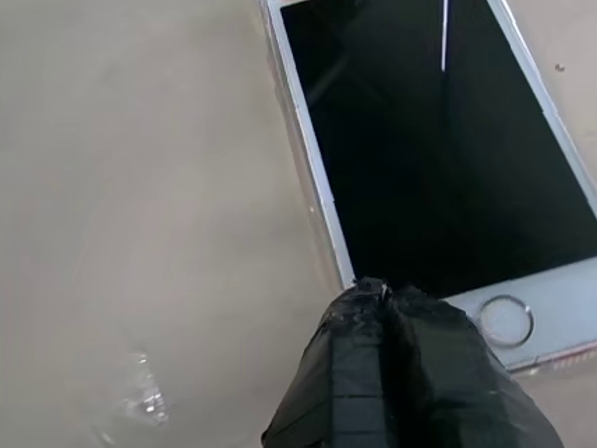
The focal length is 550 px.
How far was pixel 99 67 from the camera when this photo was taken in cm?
15.7

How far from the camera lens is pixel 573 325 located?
0.111 m

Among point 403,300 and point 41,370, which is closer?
point 403,300

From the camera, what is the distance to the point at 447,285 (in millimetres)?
118

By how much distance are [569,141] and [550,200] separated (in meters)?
0.017

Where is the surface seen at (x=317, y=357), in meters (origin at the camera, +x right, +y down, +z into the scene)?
(0.003, 0.018, 0.073)

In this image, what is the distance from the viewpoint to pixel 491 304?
0.379ft

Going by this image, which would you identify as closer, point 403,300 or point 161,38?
point 403,300

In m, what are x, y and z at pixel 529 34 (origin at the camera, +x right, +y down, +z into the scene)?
(0.059, -0.048, 0.140)

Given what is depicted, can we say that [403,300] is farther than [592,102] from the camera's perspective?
No

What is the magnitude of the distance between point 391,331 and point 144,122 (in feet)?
0.319

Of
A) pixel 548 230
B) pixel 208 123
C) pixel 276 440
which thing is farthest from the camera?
pixel 208 123

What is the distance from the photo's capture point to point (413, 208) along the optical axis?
12.5 centimetres

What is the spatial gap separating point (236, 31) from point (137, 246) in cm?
6.6

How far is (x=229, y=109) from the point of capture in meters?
0.147

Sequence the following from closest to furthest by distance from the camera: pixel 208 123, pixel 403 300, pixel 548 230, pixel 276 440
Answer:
pixel 276 440
pixel 403 300
pixel 548 230
pixel 208 123

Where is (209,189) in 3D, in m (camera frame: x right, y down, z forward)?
(-0.022, -0.008, 0.139)

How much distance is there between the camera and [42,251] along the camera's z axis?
0.453ft

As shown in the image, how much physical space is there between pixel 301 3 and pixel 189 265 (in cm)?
7.6

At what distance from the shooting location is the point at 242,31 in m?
0.156

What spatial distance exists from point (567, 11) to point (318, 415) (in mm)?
129

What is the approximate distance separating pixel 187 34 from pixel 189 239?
6.1 centimetres

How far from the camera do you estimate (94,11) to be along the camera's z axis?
164 mm
